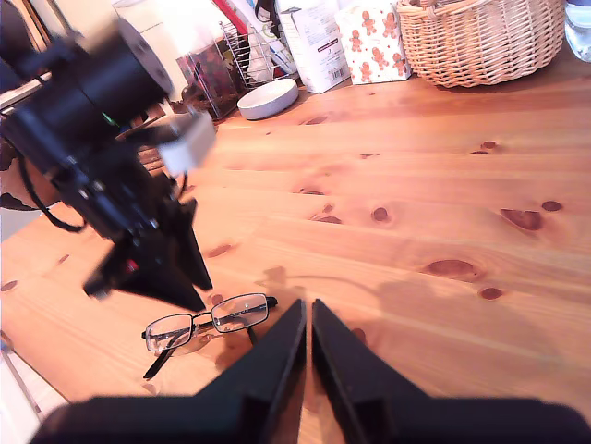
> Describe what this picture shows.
A black robot arm or gripper is reaching toward a pair of glasses on a knotty wooden table, with a wicker basket, a bowl and some packages in the background.
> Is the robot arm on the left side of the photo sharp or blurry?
Somewhat blurry
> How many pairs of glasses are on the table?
There is one pair of glasses on the table.
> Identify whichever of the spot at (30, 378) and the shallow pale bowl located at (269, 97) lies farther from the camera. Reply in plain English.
I'd go with the shallow pale bowl located at (269, 97).
